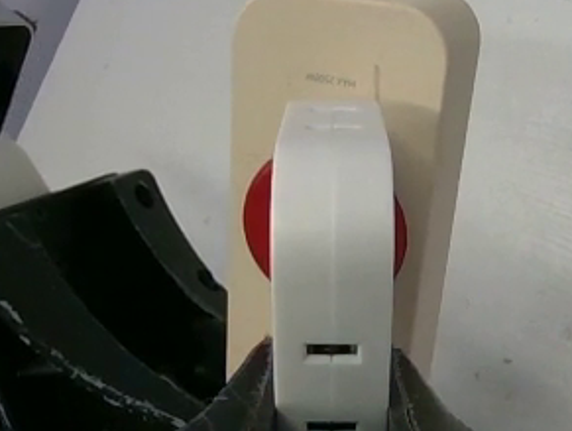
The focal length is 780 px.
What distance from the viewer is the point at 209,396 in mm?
231

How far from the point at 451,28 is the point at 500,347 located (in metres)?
0.208

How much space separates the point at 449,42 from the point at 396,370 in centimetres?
6.6

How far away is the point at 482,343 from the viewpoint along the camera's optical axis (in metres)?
0.335

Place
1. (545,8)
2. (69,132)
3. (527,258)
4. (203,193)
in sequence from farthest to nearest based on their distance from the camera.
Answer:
1. (69,132)
2. (203,193)
3. (545,8)
4. (527,258)

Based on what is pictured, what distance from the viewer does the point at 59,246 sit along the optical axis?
22.0 cm

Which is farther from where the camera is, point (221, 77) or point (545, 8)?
point (221, 77)

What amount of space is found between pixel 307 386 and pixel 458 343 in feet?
0.784

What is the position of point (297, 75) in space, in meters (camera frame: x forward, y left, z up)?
(0.165, -0.003, 0.029)

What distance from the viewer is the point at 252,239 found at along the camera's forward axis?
0.170m

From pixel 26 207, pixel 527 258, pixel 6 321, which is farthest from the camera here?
pixel 527 258

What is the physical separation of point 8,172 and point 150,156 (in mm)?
310

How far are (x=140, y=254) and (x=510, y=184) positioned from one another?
0.622 ft

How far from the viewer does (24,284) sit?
0.188m

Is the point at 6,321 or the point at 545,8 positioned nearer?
the point at 6,321

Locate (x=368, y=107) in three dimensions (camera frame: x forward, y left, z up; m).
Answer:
(0.143, -0.015, 0.020)

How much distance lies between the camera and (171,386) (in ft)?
0.626

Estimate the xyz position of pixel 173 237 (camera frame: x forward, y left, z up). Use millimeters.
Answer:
(240, 34, -7)

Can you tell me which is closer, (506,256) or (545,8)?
(506,256)

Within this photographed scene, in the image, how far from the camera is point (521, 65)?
36.3 cm

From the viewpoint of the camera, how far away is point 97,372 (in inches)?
7.23

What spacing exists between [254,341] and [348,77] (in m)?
0.065

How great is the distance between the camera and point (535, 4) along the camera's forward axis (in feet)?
1.208
